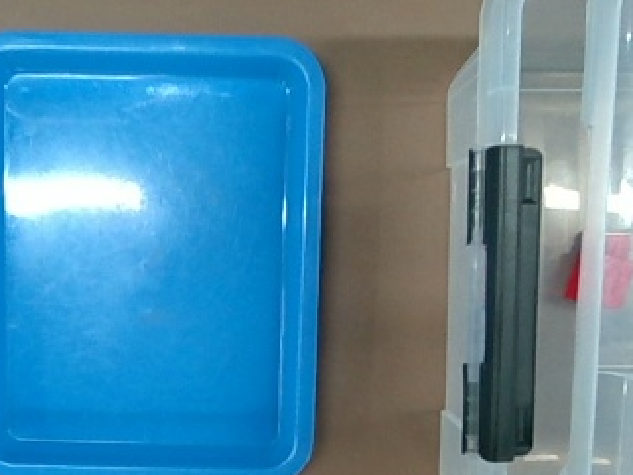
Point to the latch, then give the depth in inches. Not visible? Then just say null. (x=503, y=304), 17.6 inches
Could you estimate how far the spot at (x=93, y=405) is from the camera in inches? 23.0
